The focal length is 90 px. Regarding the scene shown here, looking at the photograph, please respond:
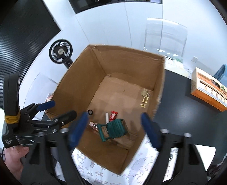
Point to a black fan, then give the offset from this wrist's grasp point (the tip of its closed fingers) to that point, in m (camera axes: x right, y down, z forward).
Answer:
(60,52), offset (-0.470, -0.364, 0.484)

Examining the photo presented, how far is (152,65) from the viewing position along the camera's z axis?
25.0 cm

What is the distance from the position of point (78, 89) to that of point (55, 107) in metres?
0.117

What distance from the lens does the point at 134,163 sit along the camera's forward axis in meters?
0.263

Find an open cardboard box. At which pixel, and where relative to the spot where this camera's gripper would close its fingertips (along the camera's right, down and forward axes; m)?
(79, 79), offset (-0.133, -0.076, 0.189)

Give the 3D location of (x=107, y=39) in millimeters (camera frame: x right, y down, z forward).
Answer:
(-98, -832, 1271)

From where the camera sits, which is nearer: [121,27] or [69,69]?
[69,69]

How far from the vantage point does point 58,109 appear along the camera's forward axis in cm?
25.8

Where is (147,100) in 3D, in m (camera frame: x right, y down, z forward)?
(0.145, 0.043, 0.359)

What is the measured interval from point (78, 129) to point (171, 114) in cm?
37.7

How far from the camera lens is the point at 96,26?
1.068 metres

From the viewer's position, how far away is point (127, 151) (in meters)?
0.263

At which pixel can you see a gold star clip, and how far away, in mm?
(144,101), 360 mm

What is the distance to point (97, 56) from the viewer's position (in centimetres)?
35.1

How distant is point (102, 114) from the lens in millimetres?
382

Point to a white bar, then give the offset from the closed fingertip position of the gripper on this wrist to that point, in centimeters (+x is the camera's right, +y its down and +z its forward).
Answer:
(107, 117), offset (-3.1, 7.7, 22.8)

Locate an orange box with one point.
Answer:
[208,86]

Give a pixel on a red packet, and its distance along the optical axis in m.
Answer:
(113, 114), 0.355 m

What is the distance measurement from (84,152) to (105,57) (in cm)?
32.6

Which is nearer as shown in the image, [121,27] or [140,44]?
[121,27]

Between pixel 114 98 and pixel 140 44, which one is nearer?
pixel 114 98

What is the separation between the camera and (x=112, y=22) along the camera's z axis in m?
0.935

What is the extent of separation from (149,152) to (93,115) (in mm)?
302
